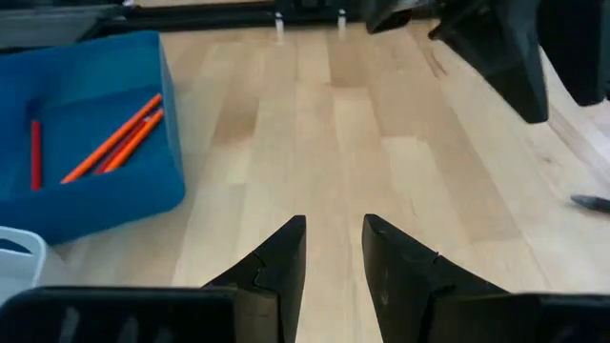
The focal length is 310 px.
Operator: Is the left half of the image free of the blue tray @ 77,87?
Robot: No
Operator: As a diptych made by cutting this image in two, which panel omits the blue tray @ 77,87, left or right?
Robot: Right
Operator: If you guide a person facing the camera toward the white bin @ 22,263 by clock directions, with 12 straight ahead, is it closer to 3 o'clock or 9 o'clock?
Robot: 3 o'clock
